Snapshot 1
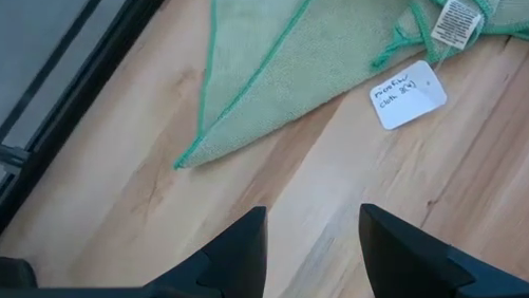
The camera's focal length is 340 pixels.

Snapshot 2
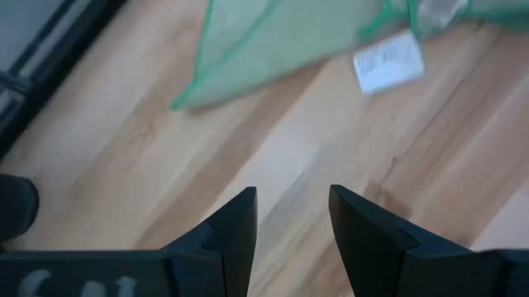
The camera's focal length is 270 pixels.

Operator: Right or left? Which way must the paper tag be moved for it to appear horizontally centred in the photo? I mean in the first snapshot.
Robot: left
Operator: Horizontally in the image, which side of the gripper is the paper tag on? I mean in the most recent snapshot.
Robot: right
